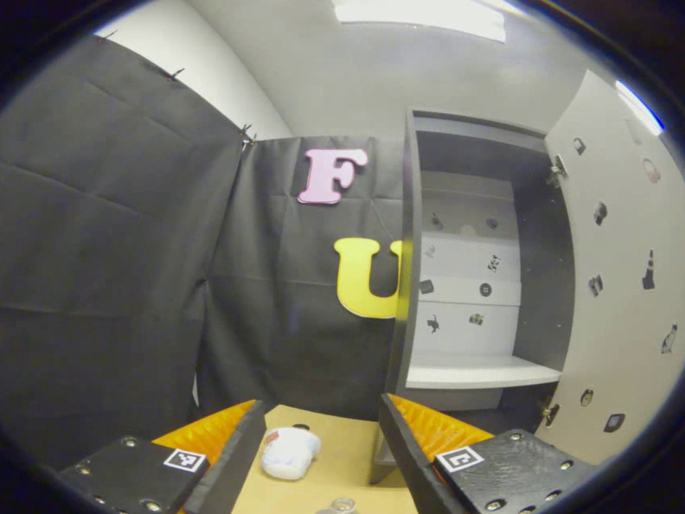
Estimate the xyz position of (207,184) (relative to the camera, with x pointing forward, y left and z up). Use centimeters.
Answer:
(106.8, 64.2, 41.2)

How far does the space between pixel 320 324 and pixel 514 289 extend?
71.9cm

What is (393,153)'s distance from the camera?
1238 mm

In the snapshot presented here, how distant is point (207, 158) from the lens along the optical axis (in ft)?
3.490

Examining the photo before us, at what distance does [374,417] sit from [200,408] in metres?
0.833

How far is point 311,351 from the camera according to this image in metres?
0.918

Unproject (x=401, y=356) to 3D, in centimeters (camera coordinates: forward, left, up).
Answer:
(42.6, -11.2, -20.3)

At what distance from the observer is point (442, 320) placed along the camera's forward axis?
70.7cm

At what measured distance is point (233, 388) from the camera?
91.0 cm

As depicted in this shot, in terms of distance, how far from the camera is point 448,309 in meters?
0.714

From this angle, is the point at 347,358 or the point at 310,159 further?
the point at 310,159

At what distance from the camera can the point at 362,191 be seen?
1.162 m

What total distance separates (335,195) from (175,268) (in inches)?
31.32

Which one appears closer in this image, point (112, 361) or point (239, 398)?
point (112, 361)

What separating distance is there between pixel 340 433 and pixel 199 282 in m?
0.917

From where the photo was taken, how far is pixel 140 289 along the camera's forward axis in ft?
2.308

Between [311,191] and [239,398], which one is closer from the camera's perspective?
[239,398]
